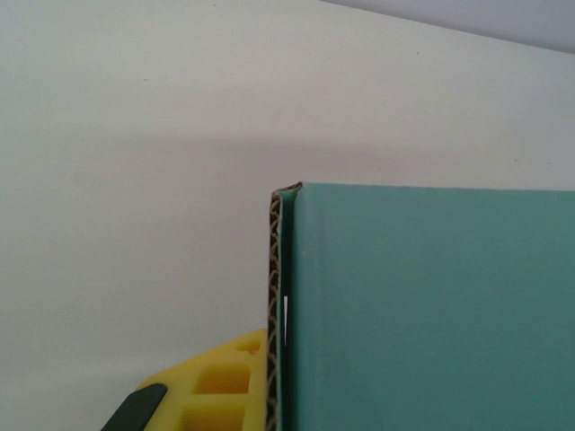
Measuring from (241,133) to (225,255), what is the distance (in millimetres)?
111

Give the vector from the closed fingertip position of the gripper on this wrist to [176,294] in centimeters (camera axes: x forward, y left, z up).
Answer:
(12.7, 6.9, -1.5)

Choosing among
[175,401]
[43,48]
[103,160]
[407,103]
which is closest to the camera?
[175,401]

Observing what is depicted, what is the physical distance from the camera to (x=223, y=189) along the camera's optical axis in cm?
26.6

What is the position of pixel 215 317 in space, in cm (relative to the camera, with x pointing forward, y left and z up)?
(22.0, 4.3, -6.4)

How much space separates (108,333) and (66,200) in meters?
0.092

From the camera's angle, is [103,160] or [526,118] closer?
[103,160]

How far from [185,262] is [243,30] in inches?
10.19

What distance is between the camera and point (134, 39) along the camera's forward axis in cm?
31.4

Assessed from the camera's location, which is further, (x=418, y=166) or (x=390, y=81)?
(x=390, y=81)

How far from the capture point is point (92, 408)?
18.1cm

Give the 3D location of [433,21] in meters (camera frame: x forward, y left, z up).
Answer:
(0.486, -0.208, 0.269)

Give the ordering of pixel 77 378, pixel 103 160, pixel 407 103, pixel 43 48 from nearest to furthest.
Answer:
pixel 77 378
pixel 103 160
pixel 43 48
pixel 407 103

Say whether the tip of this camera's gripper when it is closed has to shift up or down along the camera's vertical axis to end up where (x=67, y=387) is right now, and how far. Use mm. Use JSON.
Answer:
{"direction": "down", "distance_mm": 55}

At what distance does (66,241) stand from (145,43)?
0.651 feet

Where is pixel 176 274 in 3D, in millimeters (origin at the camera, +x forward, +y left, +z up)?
(226, 69, -38)

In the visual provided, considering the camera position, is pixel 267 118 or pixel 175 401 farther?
pixel 267 118

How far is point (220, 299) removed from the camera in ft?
0.742

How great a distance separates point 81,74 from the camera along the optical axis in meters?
0.280

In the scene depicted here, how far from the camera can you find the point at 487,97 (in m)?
0.436

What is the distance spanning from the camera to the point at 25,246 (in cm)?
20.8

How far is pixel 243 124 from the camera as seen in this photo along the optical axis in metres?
0.302

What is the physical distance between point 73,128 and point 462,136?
37.2cm

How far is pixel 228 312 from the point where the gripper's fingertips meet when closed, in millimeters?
138

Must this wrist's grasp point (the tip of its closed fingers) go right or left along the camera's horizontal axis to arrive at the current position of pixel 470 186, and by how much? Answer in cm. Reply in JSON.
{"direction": "right", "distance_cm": 18.3}

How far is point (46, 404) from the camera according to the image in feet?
0.579

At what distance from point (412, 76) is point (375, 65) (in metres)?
0.048
